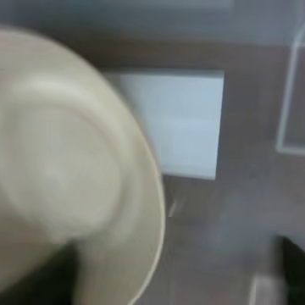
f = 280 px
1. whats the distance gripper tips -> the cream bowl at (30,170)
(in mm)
169 millimetres
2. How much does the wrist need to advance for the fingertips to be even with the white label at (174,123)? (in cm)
12.2 centimetres
